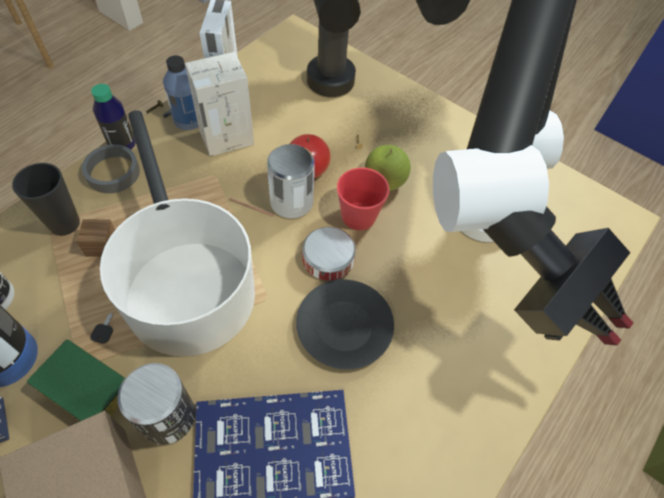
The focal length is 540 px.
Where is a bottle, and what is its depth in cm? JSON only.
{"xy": [179, 94], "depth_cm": 94.7}
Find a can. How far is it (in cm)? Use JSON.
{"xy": [290, 180], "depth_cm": 83.3}
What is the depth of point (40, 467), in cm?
60.9
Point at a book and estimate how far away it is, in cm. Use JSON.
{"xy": [273, 447], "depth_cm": 71.0}
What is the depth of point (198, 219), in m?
0.825
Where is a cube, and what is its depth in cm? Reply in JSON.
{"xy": [95, 236], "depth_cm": 83.3}
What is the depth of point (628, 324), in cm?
59.3
